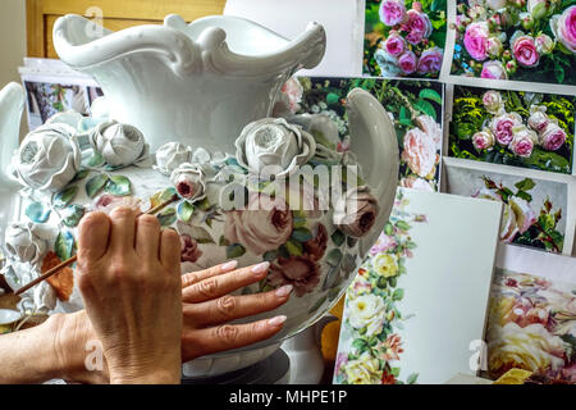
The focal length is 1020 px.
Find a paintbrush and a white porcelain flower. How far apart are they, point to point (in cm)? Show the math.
Paintbrush: pixel (76, 256), depth ≈ 77.1 cm
White porcelain flower: pixel (274, 147), depth ≈ 80.5 cm
Offset across the image ≈ 17.1 cm
Depth offset = 80.5 − 77.1 = 3.4 cm
Total distance = √(offset across the image² + depth offset²) = √(17.1² + 3.4²) = 17.4 cm
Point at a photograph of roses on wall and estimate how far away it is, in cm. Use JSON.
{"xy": [401, 109], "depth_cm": 123.2}
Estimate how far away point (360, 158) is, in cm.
90.1
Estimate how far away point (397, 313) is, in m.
1.18
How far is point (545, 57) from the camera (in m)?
1.13
